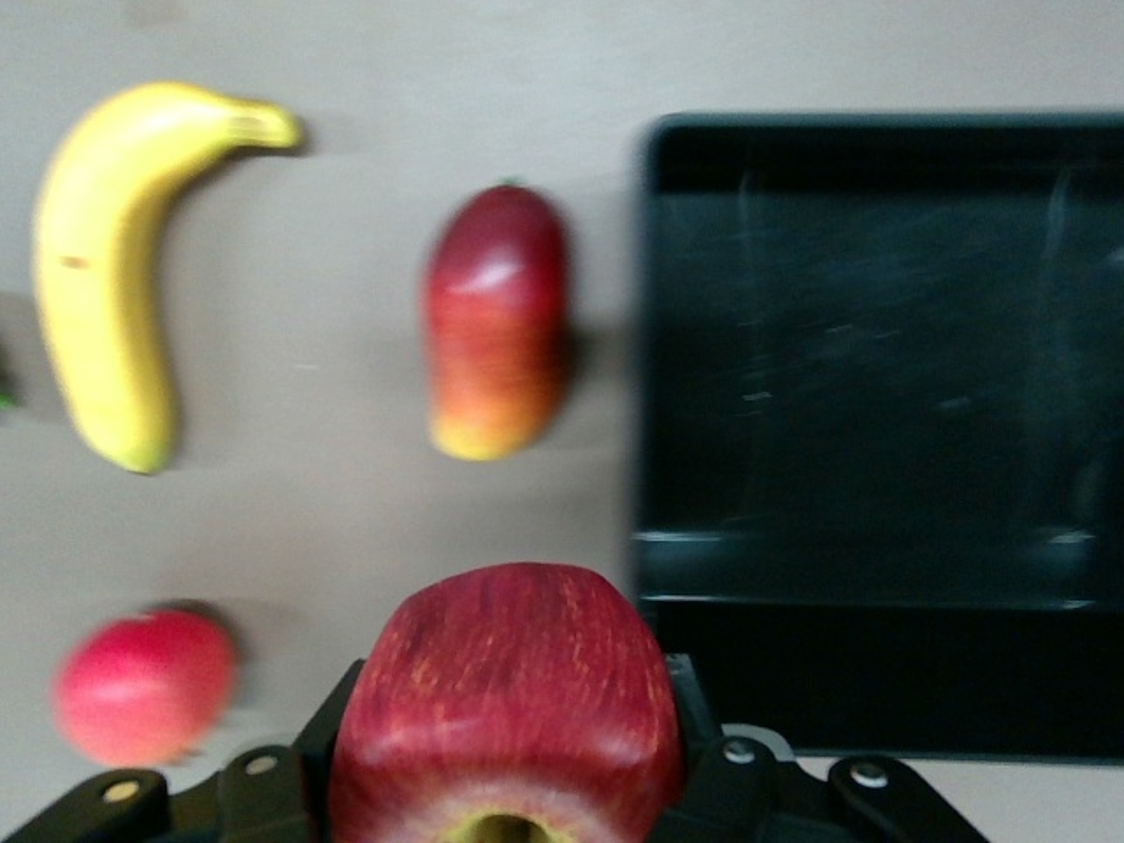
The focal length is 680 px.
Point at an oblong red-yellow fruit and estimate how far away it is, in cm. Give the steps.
Pixel: (497, 324)
Edges: (496, 187), (496, 457)
Span in pixels = 457 − 187 = 270 px
True span ≈ 11.4 cm
Depth = focal length × true span / span in pixels = 680 × 11.4 / 270 = 28.7 cm
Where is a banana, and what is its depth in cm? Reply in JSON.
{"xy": [108, 264], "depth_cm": 29.4}
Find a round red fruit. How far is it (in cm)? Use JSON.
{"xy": [143, 685], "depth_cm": 33.1}
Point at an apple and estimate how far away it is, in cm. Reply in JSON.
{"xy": [504, 696], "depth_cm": 11.5}
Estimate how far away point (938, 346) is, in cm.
31.9
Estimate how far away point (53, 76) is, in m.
0.30
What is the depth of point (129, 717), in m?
0.33
